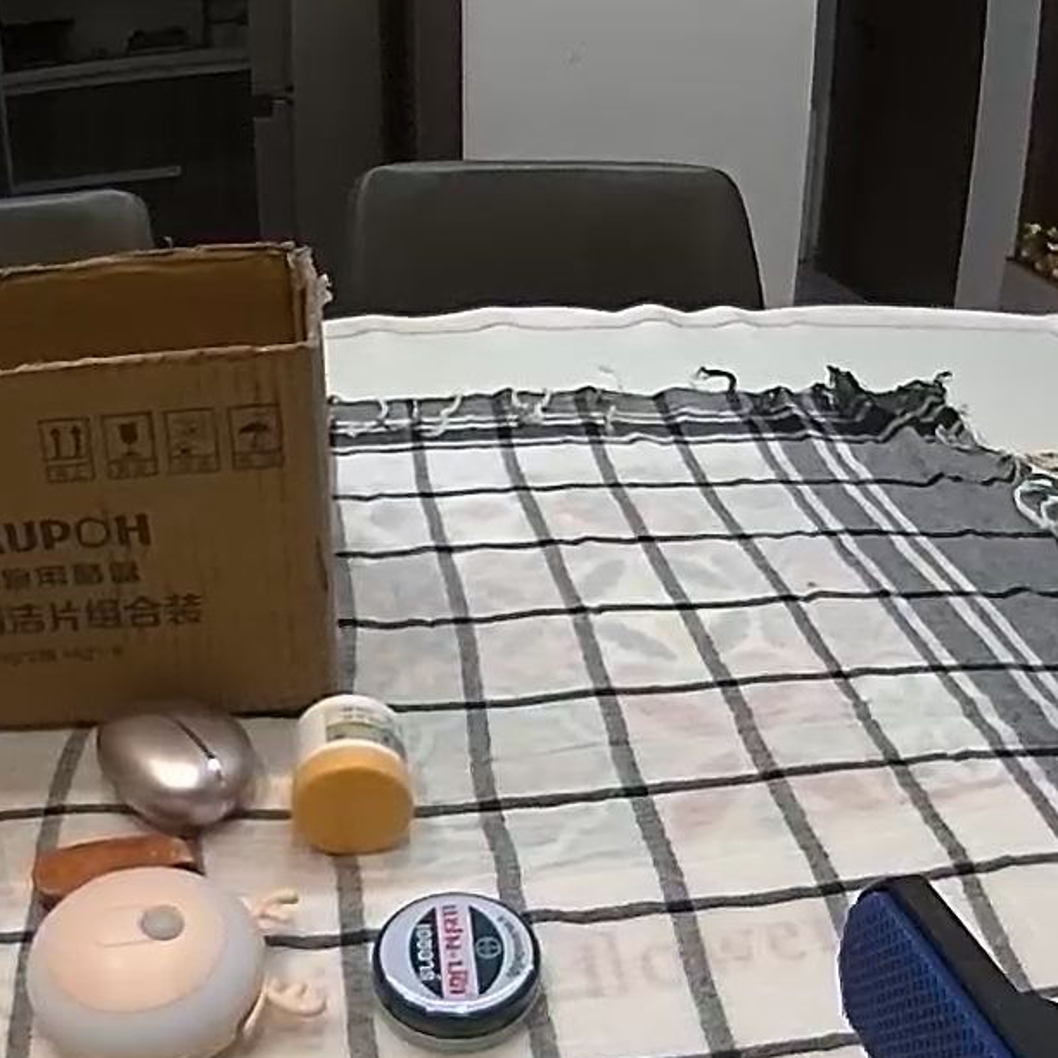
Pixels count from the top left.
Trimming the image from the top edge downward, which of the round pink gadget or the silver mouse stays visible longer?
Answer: the round pink gadget
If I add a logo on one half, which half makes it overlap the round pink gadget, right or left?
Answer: left
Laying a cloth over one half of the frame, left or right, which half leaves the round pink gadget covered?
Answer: left
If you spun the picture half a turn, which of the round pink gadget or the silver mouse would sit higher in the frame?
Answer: the round pink gadget
